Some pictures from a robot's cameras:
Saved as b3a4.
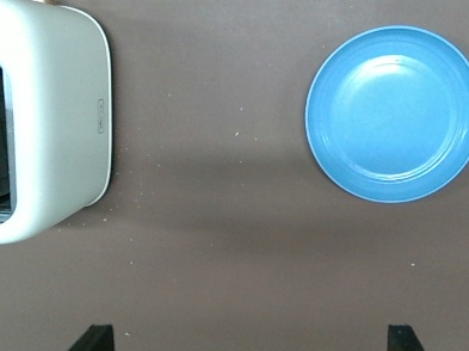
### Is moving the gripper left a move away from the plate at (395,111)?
Yes

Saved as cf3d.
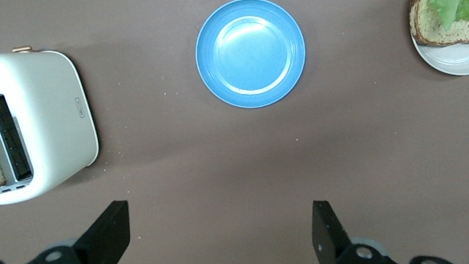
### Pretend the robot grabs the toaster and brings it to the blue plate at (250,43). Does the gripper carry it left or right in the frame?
Right

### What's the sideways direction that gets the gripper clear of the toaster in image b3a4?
Right

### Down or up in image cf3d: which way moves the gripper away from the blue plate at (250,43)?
Down

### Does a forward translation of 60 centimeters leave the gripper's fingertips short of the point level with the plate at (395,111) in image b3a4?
No

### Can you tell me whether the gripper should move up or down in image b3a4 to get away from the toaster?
Down

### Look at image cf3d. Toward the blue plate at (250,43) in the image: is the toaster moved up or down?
Up

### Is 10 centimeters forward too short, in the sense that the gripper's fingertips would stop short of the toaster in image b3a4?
Yes

